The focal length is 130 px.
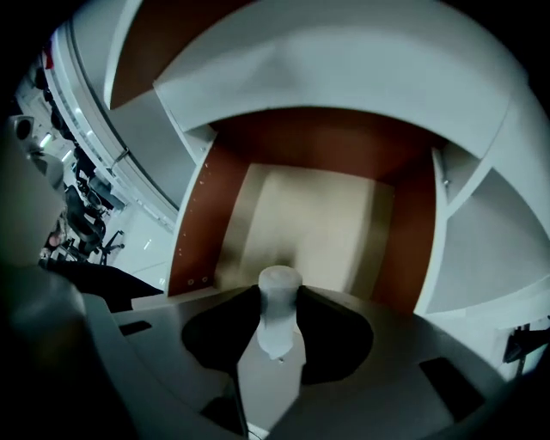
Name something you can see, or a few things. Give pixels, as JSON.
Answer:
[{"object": "desk drawer", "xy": [199, 225]}]

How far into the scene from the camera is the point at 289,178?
0.789ft

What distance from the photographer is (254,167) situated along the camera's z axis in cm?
26.9

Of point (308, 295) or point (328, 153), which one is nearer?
point (308, 295)

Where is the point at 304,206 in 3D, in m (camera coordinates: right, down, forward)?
(0.050, -0.023, 0.223)

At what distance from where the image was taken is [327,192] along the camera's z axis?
0.214m

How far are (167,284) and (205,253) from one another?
82 mm

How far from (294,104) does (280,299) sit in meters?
0.160

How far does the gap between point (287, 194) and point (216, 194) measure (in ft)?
0.417

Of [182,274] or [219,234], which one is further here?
[219,234]

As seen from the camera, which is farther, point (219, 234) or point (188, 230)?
point (219, 234)

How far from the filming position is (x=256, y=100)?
0.291 feet

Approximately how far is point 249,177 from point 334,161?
0.564 ft

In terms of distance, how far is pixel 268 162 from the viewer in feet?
0.822

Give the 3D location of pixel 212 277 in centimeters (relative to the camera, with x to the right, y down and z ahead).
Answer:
(-12.9, 11.6, 23.5)

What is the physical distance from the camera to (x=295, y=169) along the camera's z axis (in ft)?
0.784

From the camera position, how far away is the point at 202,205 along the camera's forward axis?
0.616 feet

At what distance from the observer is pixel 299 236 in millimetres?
217
